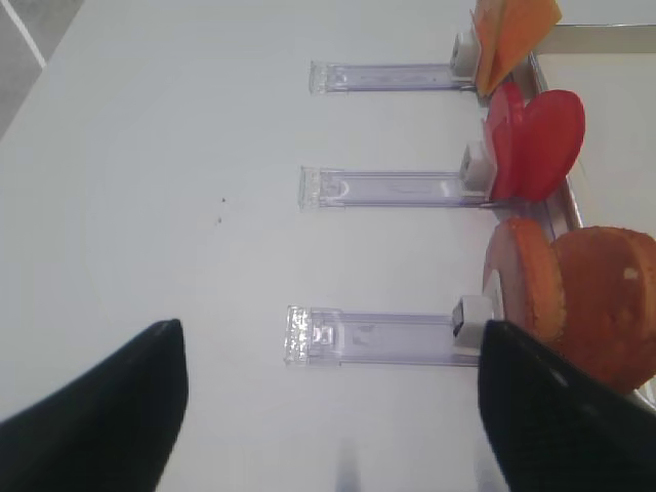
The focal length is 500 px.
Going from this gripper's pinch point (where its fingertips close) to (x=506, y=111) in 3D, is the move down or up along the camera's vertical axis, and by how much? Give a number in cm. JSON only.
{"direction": "up", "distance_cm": 10.7}

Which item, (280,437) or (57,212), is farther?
(57,212)

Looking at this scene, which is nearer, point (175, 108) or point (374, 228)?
point (374, 228)

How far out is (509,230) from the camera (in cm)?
26.6

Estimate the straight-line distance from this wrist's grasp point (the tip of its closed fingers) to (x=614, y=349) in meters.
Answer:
0.189

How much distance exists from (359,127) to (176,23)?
0.852 ft

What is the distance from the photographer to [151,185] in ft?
1.374

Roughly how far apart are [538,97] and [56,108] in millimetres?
425

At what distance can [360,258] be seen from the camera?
0.366 metres

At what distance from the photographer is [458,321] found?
299 mm

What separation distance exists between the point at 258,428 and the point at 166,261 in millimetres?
142

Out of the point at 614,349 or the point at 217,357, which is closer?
the point at 614,349

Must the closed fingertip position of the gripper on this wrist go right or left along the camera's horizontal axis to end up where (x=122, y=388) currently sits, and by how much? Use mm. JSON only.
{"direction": "left", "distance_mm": 36}

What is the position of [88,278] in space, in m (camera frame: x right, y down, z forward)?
(-0.175, 0.040, 0.368)

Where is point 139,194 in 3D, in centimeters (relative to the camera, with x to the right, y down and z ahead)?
(-15.5, -2.4, 41.3)

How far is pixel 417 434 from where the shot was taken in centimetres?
29.5

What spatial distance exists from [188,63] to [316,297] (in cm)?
30.3

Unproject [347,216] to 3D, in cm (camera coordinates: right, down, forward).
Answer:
(1.5, -0.5, 38.9)

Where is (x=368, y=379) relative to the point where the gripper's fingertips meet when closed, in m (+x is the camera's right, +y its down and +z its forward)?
(0.024, 0.070, 0.193)

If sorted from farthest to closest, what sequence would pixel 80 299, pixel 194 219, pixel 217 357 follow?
1. pixel 194 219
2. pixel 80 299
3. pixel 217 357

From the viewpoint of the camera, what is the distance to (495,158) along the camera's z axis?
0.355 meters

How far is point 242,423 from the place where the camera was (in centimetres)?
30.4

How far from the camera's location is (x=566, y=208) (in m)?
0.373

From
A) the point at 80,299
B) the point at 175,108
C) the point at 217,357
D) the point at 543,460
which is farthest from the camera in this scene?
the point at 175,108

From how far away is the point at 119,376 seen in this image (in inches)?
3.50

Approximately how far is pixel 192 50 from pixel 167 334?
480 millimetres

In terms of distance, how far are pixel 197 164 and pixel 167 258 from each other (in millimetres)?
95
